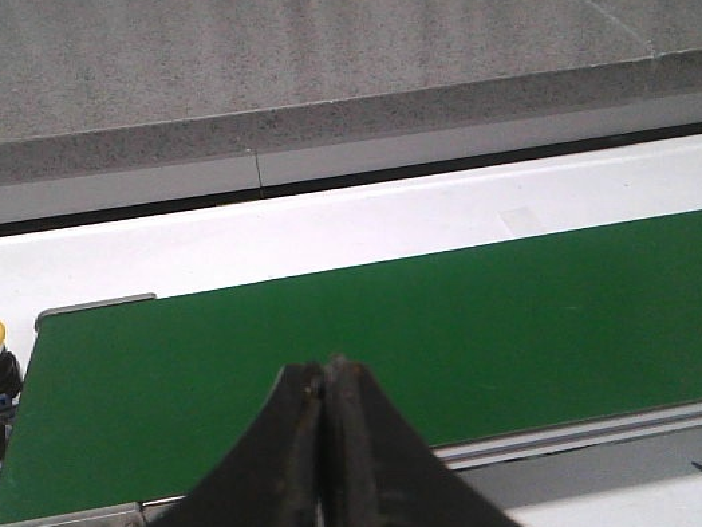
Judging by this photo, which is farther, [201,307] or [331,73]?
[331,73]

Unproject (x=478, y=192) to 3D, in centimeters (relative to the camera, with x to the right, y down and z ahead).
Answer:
(12.1, -6.8, 63.0)

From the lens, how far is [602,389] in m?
0.362

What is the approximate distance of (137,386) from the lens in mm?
379

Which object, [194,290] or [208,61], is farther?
[208,61]

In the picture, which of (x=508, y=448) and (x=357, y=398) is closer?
(x=357, y=398)

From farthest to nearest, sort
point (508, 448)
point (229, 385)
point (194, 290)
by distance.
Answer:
point (194, 290), point (229, 385), point (508, 448)

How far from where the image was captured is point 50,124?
576mm

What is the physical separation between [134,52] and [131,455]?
48.9cm

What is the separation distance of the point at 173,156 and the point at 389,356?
0.316 metres

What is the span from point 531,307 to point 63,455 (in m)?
0.281

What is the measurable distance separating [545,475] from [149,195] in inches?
16.88

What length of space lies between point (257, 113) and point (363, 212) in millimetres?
133

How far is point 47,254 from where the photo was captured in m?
0.591

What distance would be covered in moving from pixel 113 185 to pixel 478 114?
0.350 metres

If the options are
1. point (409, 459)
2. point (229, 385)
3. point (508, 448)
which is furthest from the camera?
point (229, 385)

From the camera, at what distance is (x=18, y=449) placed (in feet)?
1.144

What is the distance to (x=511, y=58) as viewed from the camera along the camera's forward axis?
62.3 cm

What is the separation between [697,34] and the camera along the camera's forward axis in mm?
641

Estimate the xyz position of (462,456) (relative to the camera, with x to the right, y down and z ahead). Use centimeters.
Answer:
(5.7, 9.9, 34.2)

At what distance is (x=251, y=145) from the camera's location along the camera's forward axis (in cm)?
60.1

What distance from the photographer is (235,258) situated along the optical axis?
0.575 m

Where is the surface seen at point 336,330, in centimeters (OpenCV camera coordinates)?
(-0.9, 4.1, 40.6)
